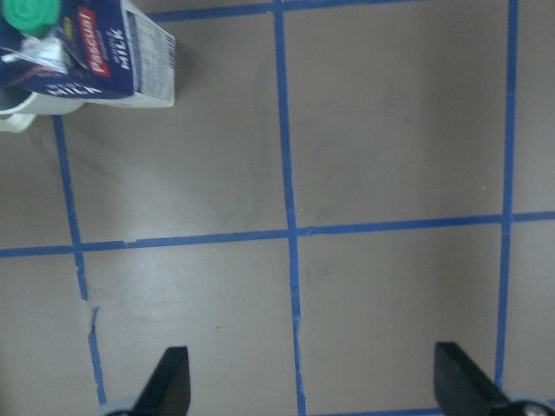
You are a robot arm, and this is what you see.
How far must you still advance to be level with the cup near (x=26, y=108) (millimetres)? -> 196 mm more.
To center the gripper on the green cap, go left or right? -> Left, I think.
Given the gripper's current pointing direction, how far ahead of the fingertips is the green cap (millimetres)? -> Around 85 mm forward.
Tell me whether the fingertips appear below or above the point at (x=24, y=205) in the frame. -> In the frame, the fingertips are below the point at (x=24, y=205).
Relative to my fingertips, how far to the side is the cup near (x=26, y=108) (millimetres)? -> About 228 mm to the left.
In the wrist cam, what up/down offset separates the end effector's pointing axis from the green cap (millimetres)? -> You need 158 mm up.
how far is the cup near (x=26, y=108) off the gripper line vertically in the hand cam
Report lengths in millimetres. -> Shift 121 mm up to line up.
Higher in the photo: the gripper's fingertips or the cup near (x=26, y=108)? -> The cup near (x=26, y=108) is higher in the photo.
